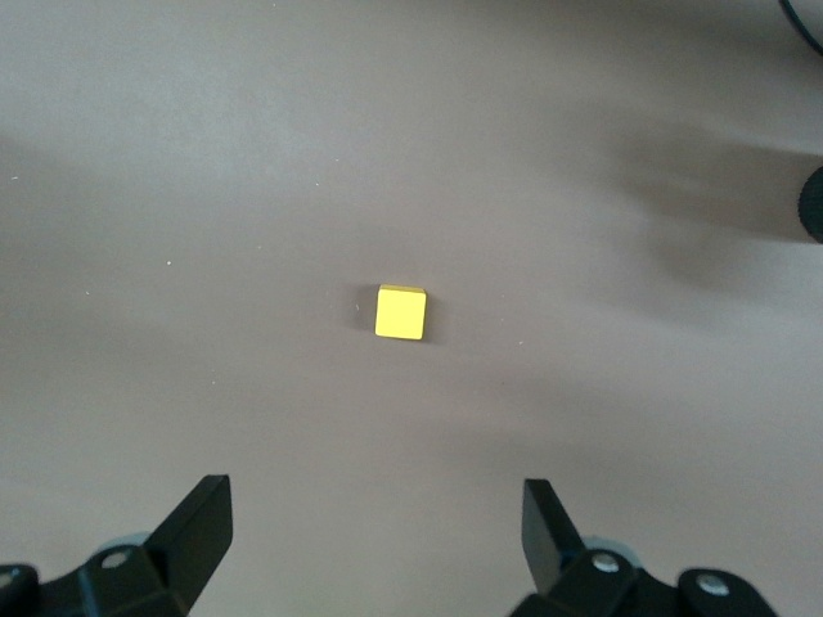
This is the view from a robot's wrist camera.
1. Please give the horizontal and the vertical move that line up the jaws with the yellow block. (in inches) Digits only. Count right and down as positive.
[0.0, -0.9]
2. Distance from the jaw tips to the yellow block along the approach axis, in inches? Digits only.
14.2
